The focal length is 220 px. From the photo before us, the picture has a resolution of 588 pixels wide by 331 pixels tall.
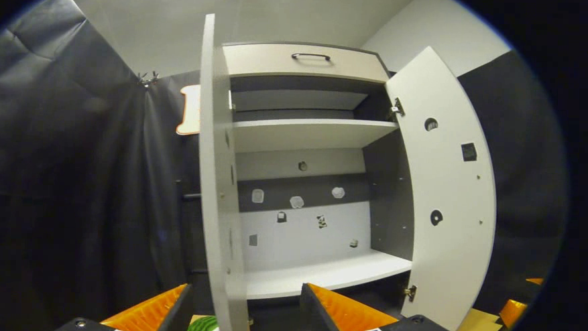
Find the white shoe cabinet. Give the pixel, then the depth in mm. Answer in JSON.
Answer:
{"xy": [314, 135], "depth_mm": 210}

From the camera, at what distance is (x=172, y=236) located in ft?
0.849

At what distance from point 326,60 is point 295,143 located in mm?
106

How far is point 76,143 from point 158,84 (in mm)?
210

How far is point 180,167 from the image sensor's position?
27.8 cm

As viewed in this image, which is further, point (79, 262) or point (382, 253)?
point (382, 253)

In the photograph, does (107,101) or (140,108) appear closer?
(107,101)

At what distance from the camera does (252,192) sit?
0.238m

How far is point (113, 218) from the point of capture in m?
0.175

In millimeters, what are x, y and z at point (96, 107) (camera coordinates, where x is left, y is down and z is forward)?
(208, -86, 154)

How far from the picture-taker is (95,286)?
0.358 ft

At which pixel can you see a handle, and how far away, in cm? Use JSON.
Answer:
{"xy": [310, 56], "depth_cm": 18.6}

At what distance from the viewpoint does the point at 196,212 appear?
275mm

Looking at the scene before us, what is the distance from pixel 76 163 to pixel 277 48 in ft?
0.765

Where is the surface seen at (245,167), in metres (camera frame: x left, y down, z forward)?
(0.055, 0.003, 0.240)

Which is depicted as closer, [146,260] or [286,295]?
[286,295]

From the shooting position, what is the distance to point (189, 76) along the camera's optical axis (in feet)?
0.992

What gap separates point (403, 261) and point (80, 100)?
381 mm

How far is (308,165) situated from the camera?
25.8 centimetres
